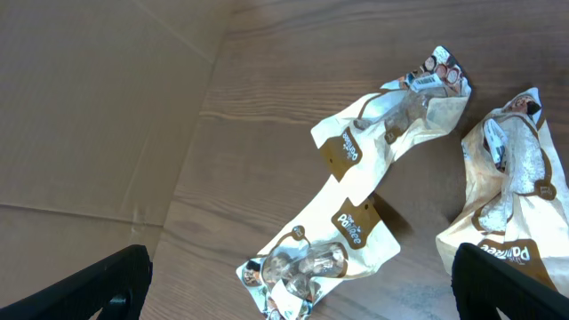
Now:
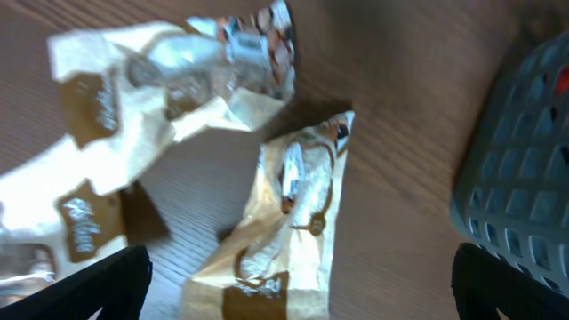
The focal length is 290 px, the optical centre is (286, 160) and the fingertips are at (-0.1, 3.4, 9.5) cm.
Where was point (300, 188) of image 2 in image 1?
[509, 155]
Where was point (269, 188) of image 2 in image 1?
[481, 169]
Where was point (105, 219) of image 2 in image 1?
[364, 219]
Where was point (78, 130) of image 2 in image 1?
[337, 169]
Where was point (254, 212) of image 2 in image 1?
[475, 191]
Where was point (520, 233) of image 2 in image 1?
out of view
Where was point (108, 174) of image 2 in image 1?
[361, 187]
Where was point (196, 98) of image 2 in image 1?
[401, 126]
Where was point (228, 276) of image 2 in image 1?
[472, 230]
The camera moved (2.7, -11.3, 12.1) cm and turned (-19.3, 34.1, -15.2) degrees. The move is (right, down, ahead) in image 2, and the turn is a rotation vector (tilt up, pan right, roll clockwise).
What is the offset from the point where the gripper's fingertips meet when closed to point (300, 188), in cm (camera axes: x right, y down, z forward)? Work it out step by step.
In image 1: (509, 155)
Lens distortion: small
Without the rotation = (509, 155) rotated by (19.3, -34.1, 15.2) degrees = (314, 92)
Parallax in y = 92 - 188 = -96 px
Pixels from centre = 92 - 160 = -68 px
Depth = (focal length × move down - pixels from centre × move ahead) / parallax = (290 × (-11.3) - (-68) × 12.1) / (-96) = (-3277 - (-822.8)) / (-96) = -2454.2 / (-96) = 25.6 cm
Right of the camera = (x - centre x) × depth / focal length = (300 - 286) × 25.6 / 290 = 1.2 cm
Down from the camera = (y - centre y) × depth / focal length = (188 - 160) × 25.6 / 290 = 2.5 cm
From the fingertips = (right, down, depth) - fingertips = (1.2, 2.5, 25.6) - (-0.1, 3.4, 9.5) = (1.3, -0.9, 16.1) cm
Is that point where the fingertips would close? no
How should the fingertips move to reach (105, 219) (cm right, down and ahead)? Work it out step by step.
In image 1: (364, 219)
Lens distortion: small
Without the rotation = (364, 219) rotated by (19.3, -34.1, 15.2) degrees = (181, 113)
Parallax in y = 113 - 219 = -106 px
Pixels from centre = 113 - 160 = -47 px
Depth = (focal length × move down - pixels from centre × move ahead) / parallax = (290 × (-11.3) - (-47) × 12.1) / (-106) = (-3277 - (-568.7)) / (-106) = -2708.3 / (-106) = 25.6 cm
Right of the camera ≈ -16.2 cm
Down from the camera ≈ 5.2 cm
From the fingertips = (right, down, depth) - fingertips = (-16.2, 5.2, 25.6) - (-0.1, 3.4, 9.5) = (-16.1, 1.8, 16.1) cm
Is that point where the fingertips would close? no
